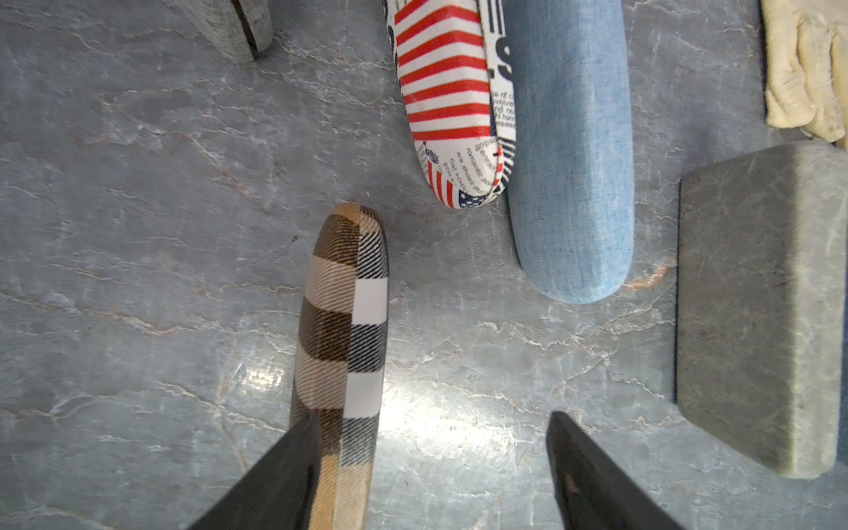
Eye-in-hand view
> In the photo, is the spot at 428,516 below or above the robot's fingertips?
The spot at 428,516 appears below the robot's fingertips in the photo.
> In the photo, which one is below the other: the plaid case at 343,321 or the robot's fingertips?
The robot's fingertips appear below the plaid case at 343,321 in the photo.
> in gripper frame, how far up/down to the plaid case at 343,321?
It's 0.9 in up in the gripper's frame.
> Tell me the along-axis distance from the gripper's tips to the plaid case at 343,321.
That'd be 0.9 in.
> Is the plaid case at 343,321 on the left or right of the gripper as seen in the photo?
Left, as far as I can tell.
